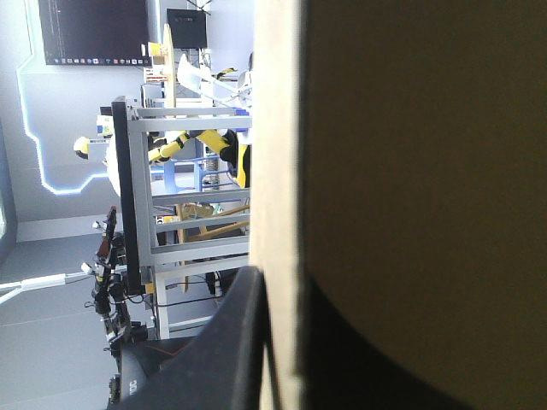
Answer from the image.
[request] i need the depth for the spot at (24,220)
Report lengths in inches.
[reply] 237.2 inches
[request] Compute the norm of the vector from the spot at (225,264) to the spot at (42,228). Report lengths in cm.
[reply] 470.5 centimetres
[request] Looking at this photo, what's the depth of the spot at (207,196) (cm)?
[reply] 327.6 centimetres
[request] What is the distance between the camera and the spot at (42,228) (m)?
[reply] 6.006 metres
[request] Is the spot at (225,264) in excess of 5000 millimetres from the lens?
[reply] Nope
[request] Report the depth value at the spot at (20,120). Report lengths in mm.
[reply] 5677 millimetres
